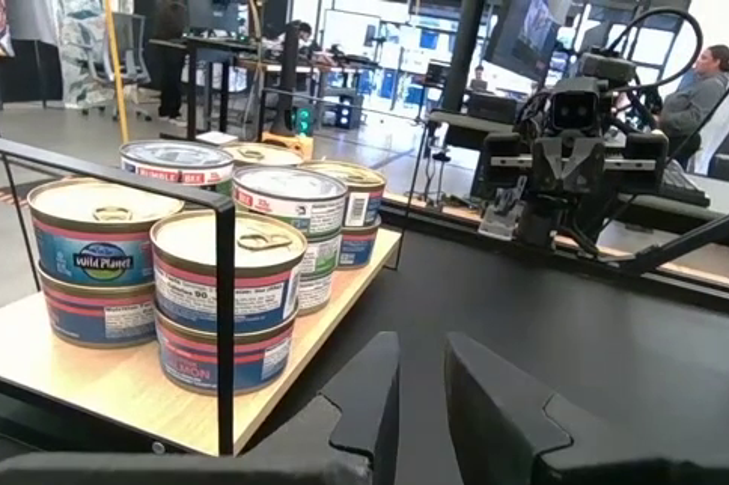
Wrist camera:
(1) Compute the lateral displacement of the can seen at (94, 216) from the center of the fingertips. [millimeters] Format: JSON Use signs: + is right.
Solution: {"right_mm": -167}
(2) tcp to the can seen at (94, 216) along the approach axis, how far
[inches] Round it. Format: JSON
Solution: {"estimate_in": 7}
